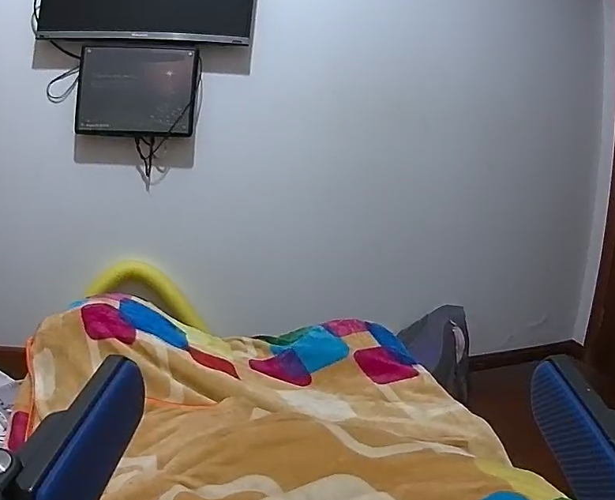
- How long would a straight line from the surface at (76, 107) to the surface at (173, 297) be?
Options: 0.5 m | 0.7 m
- 0.7 m
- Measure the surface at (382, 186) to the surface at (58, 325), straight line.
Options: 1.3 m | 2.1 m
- 1.3 m
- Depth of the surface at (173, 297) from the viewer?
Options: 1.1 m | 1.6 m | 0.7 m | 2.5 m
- 1.6 m
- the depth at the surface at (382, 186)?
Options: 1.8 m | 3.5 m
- 1.8 m
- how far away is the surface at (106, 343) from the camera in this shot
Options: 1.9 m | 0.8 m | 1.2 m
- 0.8 m
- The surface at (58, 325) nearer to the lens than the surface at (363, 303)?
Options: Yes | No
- Yes
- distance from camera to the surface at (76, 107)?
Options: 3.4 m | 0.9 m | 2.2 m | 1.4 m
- 1.4 m
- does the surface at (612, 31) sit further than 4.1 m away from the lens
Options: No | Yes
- No
